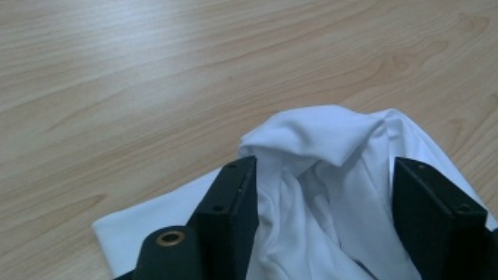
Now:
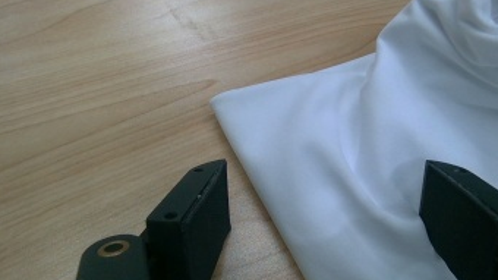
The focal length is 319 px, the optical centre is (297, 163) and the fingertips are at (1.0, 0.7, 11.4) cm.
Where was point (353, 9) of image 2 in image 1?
[246, 98]
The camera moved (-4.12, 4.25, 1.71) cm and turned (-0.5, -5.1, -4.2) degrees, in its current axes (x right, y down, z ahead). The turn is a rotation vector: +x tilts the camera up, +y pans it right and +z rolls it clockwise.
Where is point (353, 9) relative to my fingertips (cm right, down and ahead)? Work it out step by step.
In image 1: (246, 98)
Lens distortion: small
Corrected for the turn = (246, 98) rotated by (0.5, 5.1, 4.2) degrees = (280, 93)
Parallax in y = 93 - 9 = 84 px
Pixels from centre = 93 - 163 = -70 px
Depth = (focal length · move down - pixels from centre · move ahead) / parallax = (319 · 4.25 - (-70) · 1.71) / 84 = (1355.75 - (-119.7)) / 84 = 1475.45 / 84 = 17.6 cm
Right of the camera = (x - centre x) · depth / focal length = (353 - 297) · 17.6 / 319 = 3.1 cm
Down from the camera = (y - centre y) · depth / focal length = (9 - 163) · 17.6 / 319 = -8.5 cm
Offset = (right, down, depth) - fingertips = (3.1, -8.5, 17.6) - (1.0, 0.7, 11.4) = (2.1, -9.2, 6.2) cm
Is that point where the fingertips would close? no
